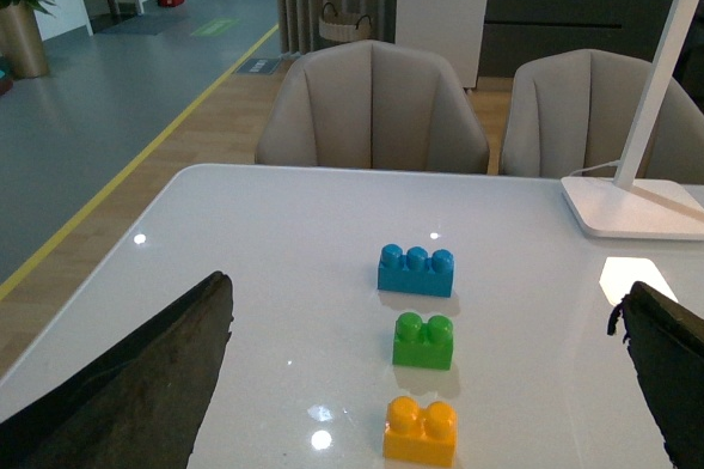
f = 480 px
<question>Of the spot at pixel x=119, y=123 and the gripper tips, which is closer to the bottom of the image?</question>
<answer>the gripper tips</answer>
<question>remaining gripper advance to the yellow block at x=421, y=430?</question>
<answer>roughly 6.7 in</answer>
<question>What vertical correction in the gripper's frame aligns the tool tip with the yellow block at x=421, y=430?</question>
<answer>down by 12.2 in</answer>
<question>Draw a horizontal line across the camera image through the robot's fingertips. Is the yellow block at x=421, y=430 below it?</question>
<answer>yes</answer>
